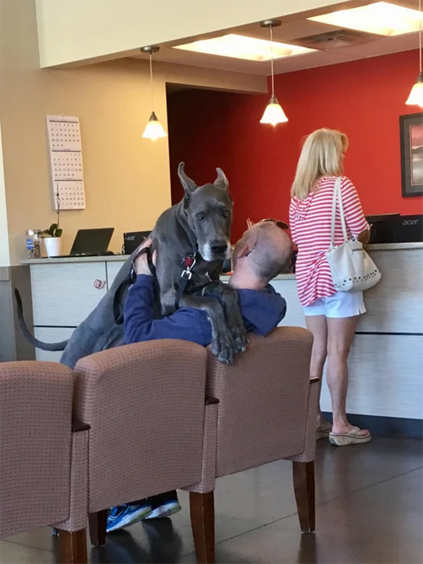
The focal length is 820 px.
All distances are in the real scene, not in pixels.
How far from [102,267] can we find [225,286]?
287cm

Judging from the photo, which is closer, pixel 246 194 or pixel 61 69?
pixel 61 69

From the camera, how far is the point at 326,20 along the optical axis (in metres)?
5.62

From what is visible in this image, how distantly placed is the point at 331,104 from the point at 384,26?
1.43 metres

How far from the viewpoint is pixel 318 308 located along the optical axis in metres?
3.97

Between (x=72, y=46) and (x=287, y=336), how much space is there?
379 cm

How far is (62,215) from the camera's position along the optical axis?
19.8ft

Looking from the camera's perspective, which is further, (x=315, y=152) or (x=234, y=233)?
(x=234, y=233)

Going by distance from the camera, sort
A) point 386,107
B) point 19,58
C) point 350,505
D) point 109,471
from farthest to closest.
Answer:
point 386,107
point 19,58
point 350,505
point 109,471

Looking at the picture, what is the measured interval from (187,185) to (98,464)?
0.97 meters

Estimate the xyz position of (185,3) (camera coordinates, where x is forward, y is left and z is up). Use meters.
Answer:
(5.09, 0.16, 1.73)

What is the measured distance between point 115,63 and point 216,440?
4.56 meters

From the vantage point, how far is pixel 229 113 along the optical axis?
321 inches

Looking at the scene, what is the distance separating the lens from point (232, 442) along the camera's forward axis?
2.50m

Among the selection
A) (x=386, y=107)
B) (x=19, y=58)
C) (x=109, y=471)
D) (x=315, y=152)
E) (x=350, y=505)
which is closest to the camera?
(x=109, y=471)

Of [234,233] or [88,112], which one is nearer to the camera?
[88,112]

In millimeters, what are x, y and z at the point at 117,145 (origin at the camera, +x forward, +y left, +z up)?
(6430, 736, 1072)

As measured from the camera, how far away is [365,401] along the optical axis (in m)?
4.23

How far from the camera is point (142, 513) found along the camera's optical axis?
2.71m

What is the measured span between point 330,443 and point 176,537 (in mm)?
1413

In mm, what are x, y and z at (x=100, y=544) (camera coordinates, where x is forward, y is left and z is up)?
(2746, 371, -878)

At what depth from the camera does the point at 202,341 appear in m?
2.47

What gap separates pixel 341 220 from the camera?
12.6 feet
